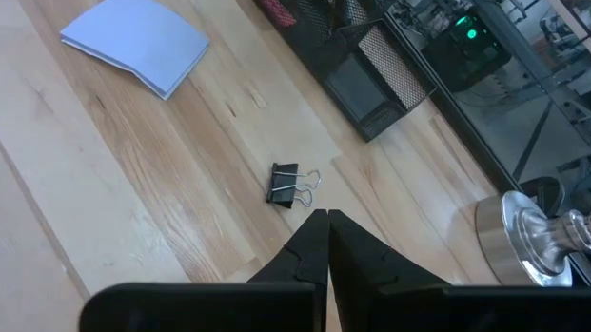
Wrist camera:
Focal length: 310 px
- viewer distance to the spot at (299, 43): 31.5 centimetres
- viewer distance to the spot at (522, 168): 254.7 centimetres
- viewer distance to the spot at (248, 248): 20.8 centimetres
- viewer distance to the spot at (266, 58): 30.0 centimetres
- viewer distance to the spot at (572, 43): 231.3 centimetres
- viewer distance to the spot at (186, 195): 20.2 centimetres
